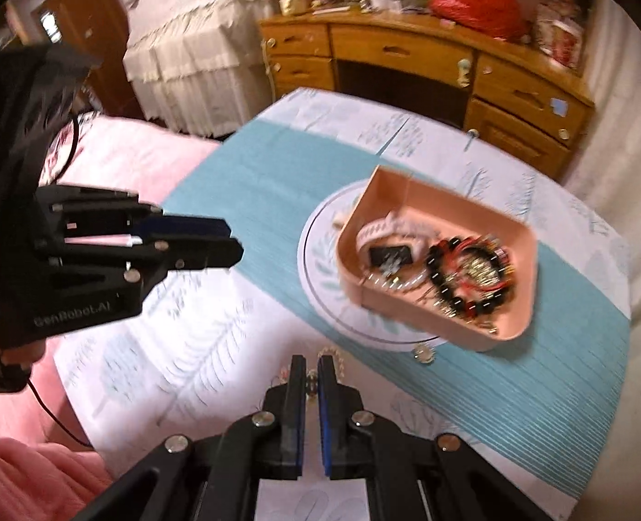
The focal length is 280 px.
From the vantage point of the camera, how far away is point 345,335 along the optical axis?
0.238 m

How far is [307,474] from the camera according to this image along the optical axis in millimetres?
179

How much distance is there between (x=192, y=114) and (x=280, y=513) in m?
1.833

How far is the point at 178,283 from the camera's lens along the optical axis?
0.951 ft

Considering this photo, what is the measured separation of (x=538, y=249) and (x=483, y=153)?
166 mm

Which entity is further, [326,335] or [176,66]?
[176,66]

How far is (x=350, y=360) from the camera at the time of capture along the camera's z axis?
22.6cm

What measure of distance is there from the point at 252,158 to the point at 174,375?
0.999 ft

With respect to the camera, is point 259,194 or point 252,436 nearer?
point 252,436

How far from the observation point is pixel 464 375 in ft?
0.669

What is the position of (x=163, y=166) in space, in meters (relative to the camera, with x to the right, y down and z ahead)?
(-0.416, -0.263, 0.640)

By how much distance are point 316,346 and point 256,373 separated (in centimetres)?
5.9

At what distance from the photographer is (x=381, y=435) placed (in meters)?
0.068

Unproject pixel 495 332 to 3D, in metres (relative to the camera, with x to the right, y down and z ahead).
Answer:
(0.161, 0.061, 0.214)

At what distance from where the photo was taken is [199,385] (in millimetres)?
228

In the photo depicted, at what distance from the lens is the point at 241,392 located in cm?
22.2

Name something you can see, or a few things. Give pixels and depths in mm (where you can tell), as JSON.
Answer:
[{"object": "pink watch", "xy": [382, 230], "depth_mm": 222}, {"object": "pearl necklace", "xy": [341, 368]}, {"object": "small pendant", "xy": [423, 353], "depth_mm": 216}]

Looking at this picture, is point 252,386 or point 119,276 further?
point 252,386
